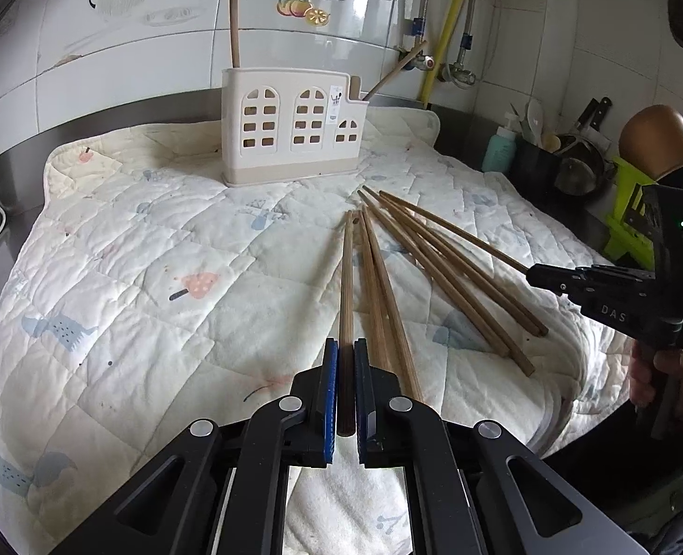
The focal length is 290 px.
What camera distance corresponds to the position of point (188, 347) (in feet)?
0.476

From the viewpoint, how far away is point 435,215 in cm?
31.9

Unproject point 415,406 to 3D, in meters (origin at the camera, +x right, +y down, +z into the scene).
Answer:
(0.021, 0.037, 0.075)

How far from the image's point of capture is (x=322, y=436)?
0.228 feet

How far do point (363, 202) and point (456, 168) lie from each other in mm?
310

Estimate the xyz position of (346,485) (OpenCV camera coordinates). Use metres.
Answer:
(0.002, 0.091, 0.102)

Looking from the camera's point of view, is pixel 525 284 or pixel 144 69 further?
pixel 144 69

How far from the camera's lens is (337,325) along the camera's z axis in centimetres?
17.7

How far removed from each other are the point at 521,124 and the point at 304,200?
536 mm

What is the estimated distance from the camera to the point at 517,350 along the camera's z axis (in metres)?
0.165

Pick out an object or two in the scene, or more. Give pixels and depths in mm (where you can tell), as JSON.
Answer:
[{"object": "cream utensil holder", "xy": [293, 126], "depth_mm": 304}, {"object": "quilted mat", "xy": [134, 262], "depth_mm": 191}, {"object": "green rack", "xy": [623, 185]}]

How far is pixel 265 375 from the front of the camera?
5.60 inches

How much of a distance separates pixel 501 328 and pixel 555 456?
101mm

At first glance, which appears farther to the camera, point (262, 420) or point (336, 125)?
point (336, 125)

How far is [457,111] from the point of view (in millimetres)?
586

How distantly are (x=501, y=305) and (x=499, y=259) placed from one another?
7.5 centimetres

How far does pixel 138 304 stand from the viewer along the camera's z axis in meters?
0.160

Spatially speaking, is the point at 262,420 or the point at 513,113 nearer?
the point at 262,420
